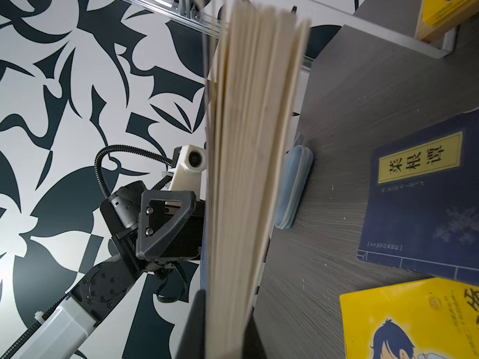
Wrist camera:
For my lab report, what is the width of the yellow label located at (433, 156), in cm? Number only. 2.9
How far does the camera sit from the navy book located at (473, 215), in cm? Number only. 17.0
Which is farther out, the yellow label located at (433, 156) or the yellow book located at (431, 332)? yellow label
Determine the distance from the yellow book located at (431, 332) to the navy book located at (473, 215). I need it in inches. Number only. 3.5
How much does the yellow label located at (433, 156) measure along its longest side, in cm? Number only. 8.4
